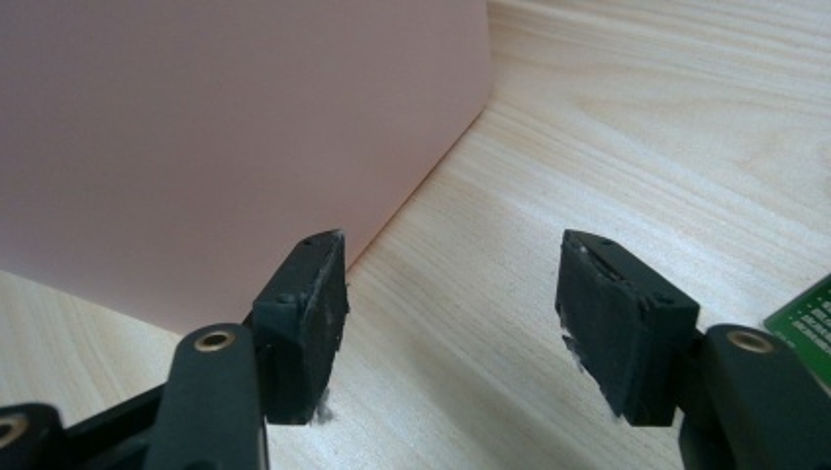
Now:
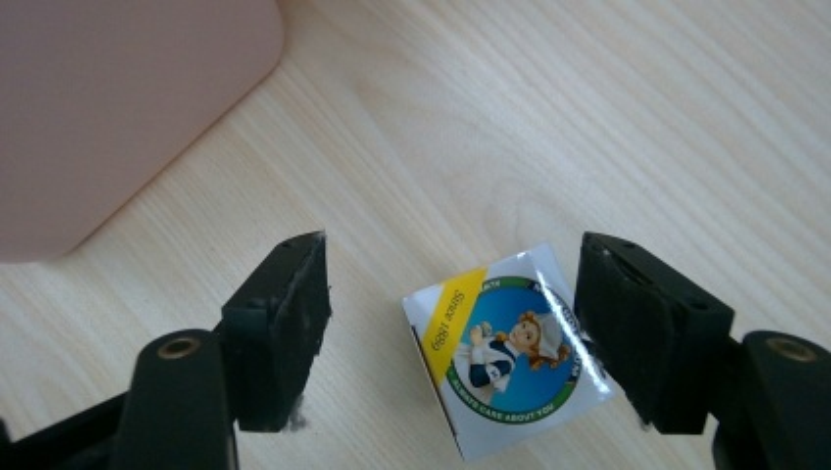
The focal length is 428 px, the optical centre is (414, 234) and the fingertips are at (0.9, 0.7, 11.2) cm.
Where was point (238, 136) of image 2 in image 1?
[458, 180]
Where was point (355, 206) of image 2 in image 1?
[630, 219]
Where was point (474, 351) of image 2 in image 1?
out of view
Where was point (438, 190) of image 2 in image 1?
[737, 179]
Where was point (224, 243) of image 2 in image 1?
[469, 296]
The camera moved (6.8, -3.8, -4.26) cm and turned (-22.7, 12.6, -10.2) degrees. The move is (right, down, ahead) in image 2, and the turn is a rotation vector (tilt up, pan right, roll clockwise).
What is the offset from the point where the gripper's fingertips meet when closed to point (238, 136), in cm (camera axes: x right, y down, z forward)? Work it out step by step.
Same point in image 1: (458, 180)
Lens distortion: small
Without the rotation = (458, 180) rotated by (22.7, -12.6, 10.2) degrees = (389, -10)
Disparity in x = 389 - 238 = 151 px
Pixels from centre = 389 - 414 = -25 px
Depth = (focal length * move right - pixels from centre * move ahead) / disparity = (428 * 6.8 - (-25) * (-4.26)) / 151 = (2910.4 - 106.5) / 151 = 2803.9 / 151 = 18.6 cm
Right of the camera = (x - centre x) * depth / focal length = (238 - 414) * 18.6 / 428 = -7.6 cm
Down from the camera = (y - centre y) * depth / focal length = (136 - 234) * 18.6 / 428 = -4.3 cm
From the fingertips = (right, down, depth) - fingertips = (-7.6, -4.3, 18.6) - (0.9, 0.7, 11.2) = (-8.5, -5.0, 7.4) cm
Between the fingers? no
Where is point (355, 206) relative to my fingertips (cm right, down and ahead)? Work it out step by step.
Same point in image 1: (630, 219)
Lens distortion: small
Without the rotation = (630, 219) rotated by (22.7, -12.6, 10.2) degrees = (548, 79)
Disparity in x = 548 - 355 = 193 px
Pixels from centre = 548 - 414 = 134 px
Depth = (focal length * move right - pixels from centre * move ahead) / disparity = (428 * 6.8 - 134 * (-4.26)) / 193 = (2910.4 - (-570.84)) / 193 = 3481.24 / 193 = 18.0 cm
Right of the camera = (x - centre x) * depth / focal length = (355 - 414) * 18.0 / 428 = -2.5 cm
Down from the camera = (y - centre y) * depth / focal length = (206 - 234) * 18.0 / 428 = -1.2 cm
From the fingertips = (right, down, depth) - fingertips = (-2.5, -1.2, 18.0) - (0.9, 0.7, 11.2) = (-3.4, -1.9, 6.8) cm
Between the fingers? no
